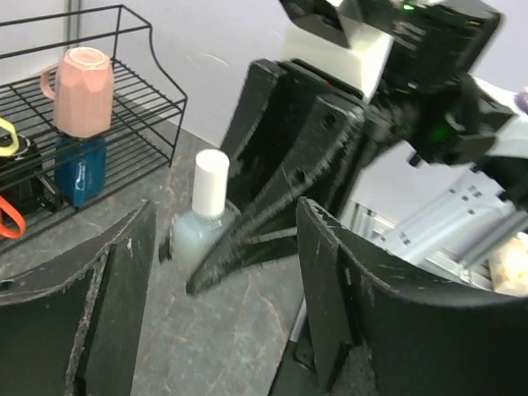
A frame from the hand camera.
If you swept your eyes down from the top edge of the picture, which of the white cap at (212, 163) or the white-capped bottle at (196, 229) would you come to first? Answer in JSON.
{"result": "the white cap"}

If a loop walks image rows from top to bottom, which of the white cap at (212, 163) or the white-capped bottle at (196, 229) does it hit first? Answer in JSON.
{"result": "the white cap"}

